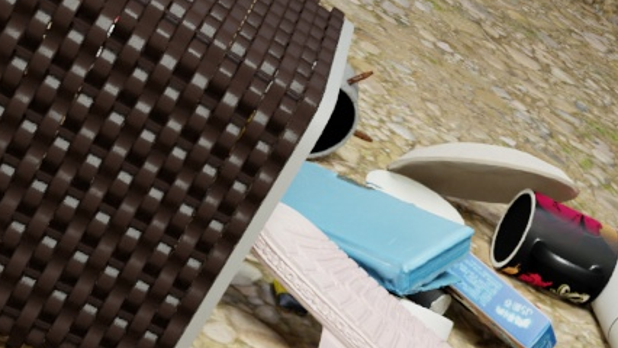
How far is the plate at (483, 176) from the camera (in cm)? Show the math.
Edges: (388, 167), (575, 185)
Real span ≈ 18.3 cm
Apparent span = √((575 − 388)² + (185 − 167)²) = 188 px
Focal length ≈ 1330 px
Depth = focal length × real span / apparent span = 1330 × 18.3 / 188 = 129.5 cm
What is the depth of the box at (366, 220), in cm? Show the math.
Edges: (282, 195), (455, 266)
Real span ≈ 14.5 cm
Apparent span = √((455 − 282)² + (266 − 195)²) = 187 px
Depth = focal length × real span / apparent span = 1330 × 14.5 / 187 = 103.1 cm
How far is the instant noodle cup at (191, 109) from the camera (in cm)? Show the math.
Edges: (191, 41), (191, 181)
Real span ≈ 10.5 cm
Apparent span = 181 − 41 = 140 px
Depth = focal length × real span / apparent span = 1330 × 10.5 / 140 = 99.8 cm
